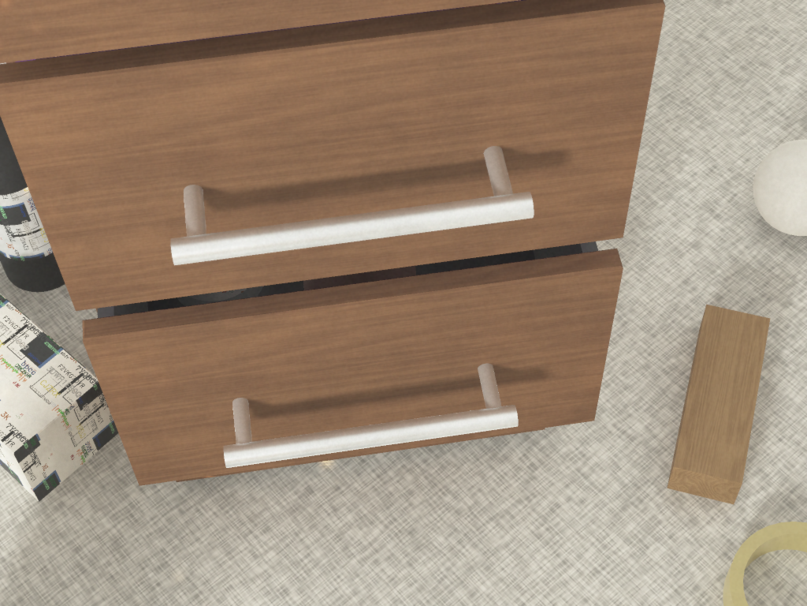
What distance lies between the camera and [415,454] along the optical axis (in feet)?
3.10

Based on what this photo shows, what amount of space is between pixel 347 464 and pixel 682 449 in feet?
0.74

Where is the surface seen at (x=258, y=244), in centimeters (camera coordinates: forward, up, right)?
(54.4, 2.3, -5.8)

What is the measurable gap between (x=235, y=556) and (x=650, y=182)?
43.7 cm

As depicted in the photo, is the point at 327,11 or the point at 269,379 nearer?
the point at 327,11

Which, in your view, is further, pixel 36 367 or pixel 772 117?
pixel 772 117

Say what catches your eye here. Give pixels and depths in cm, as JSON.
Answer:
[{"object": "block", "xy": [719, 405], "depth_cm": 92.7}]

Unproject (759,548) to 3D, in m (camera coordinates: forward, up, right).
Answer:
(0.880, -0.157, 0.228)

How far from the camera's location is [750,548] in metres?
0.88

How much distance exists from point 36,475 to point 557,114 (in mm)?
503

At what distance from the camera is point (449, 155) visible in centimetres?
57.0

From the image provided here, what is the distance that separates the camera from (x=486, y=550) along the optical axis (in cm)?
90.5

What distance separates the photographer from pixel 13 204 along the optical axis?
3.102ft

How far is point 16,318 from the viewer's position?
93.4cm

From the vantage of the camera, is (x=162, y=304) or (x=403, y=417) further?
(x=162, y=304)

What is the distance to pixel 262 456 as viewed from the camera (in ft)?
2.20

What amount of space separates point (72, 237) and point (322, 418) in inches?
7.53

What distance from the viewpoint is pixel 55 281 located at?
40.36 inches
